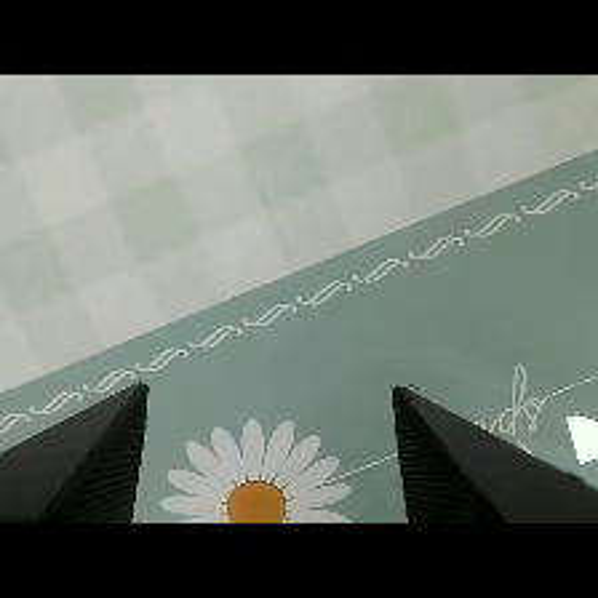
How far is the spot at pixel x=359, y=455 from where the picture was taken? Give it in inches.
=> 16 inches.
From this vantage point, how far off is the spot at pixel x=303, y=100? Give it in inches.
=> 14 inches.
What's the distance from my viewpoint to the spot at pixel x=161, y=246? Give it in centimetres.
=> 37 centimetres.
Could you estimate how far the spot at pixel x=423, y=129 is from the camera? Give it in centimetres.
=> 36 centimetres.
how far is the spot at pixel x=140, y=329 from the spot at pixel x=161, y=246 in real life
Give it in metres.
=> 0.05 metres.
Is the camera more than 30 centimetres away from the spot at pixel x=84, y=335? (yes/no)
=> Yes.
